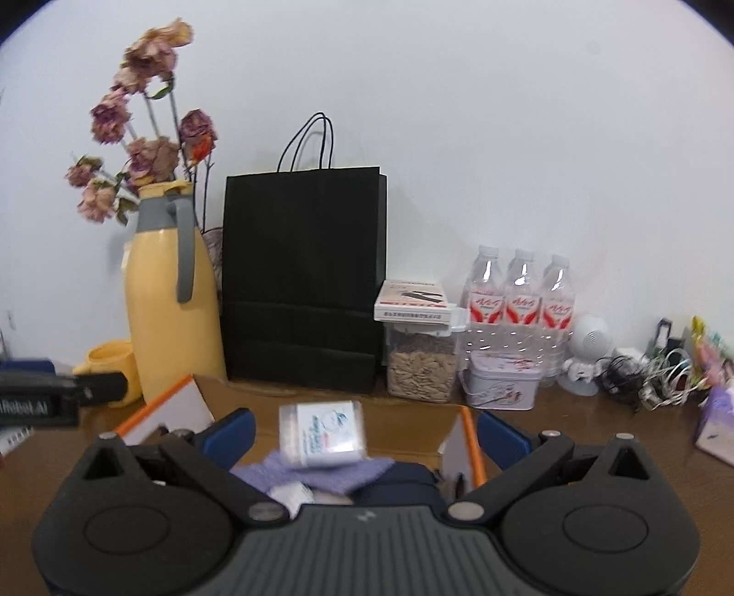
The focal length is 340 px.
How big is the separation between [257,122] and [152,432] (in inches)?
21.11

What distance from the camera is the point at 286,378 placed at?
526 millimetres

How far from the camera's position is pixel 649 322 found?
19.91 inches

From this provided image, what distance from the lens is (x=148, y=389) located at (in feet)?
1.333

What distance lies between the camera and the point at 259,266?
0.491 m

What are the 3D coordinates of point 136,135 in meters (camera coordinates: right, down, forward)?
(-0.526, -0.445, 0.549)

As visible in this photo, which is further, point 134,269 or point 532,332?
point 532,332

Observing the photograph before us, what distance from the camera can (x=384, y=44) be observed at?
0.436 meters

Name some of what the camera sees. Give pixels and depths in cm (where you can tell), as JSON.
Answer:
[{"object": "purple cloth", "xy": [317, 472], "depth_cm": 29.4}, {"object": "clear plastic container", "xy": [324, 433]}]

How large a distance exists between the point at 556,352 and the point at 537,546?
1.801 ft

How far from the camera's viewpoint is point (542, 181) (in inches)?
18.74

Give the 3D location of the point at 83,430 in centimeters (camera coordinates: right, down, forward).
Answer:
(-39.6, 13.9, 33.7)

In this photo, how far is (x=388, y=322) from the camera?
1.499 ft

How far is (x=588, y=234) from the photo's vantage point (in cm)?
48.6

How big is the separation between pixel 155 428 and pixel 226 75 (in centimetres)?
63.7

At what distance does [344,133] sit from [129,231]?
54.4cm

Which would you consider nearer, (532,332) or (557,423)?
(557,423)
